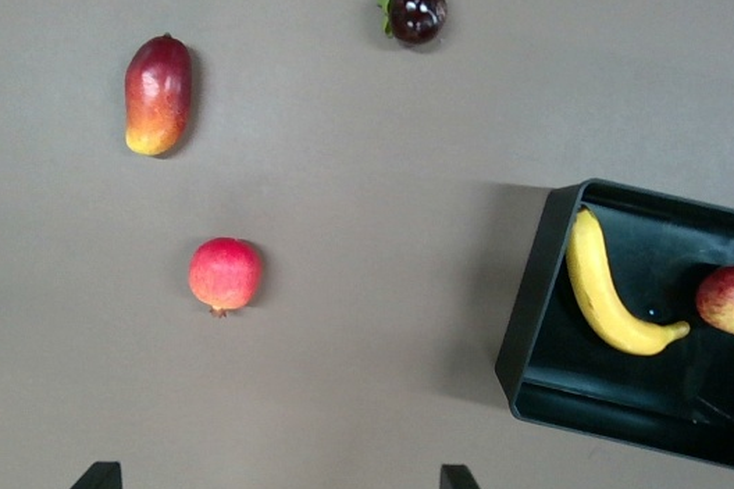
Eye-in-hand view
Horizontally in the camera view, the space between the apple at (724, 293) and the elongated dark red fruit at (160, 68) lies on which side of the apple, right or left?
left

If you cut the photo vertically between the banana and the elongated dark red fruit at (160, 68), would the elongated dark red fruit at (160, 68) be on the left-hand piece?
yes

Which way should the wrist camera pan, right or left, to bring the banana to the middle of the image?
right

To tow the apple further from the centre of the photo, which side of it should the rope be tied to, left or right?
right

